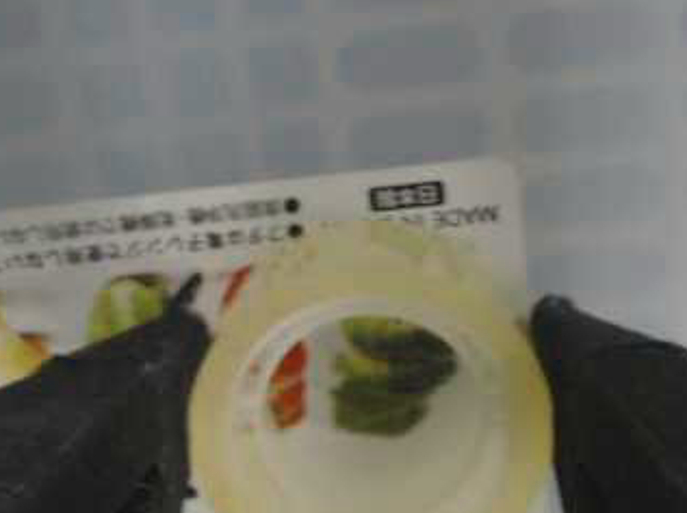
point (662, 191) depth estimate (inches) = 6.6
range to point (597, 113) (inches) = 6.5
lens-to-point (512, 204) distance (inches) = 6.6
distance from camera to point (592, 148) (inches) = 6.6
